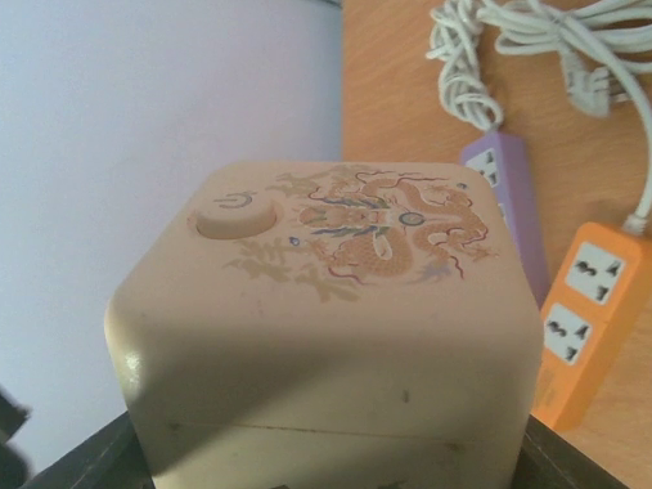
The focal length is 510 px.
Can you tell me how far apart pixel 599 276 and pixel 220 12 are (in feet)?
2.00

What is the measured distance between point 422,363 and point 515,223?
0.38m

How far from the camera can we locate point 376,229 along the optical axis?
3.00 inches

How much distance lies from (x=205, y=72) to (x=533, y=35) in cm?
44.4

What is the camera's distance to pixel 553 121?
0.41 meters

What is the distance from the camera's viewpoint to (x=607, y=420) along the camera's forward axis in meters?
0.36

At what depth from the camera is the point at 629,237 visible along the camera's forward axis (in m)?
0.33

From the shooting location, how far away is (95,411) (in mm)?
600

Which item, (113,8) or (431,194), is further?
(113,8)

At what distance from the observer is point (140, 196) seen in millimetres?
643

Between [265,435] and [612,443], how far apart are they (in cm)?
37.7

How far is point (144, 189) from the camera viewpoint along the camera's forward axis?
0.65 metres

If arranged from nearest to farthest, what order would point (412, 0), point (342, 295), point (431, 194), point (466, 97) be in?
point (342, 295) → point (431, 194) → point (466, 97) → point (412, 0)

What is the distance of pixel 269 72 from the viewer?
74.0 cm

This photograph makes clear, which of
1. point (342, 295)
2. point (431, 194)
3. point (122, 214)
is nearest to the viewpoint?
point (342, 295)

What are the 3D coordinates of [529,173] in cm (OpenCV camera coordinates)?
(17.3, -6.1, 42.9)

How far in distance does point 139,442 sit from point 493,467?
0.05 metres

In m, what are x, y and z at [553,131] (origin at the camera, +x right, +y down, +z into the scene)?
(0.186, -0.092, 0.411)

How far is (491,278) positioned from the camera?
0.07m

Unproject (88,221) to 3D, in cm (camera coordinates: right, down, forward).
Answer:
(-28.9, -2.7, 61.2)

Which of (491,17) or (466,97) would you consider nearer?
(491,17)

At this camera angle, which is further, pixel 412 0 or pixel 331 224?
pixel 412 0

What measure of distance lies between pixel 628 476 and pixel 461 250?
0.37 metres
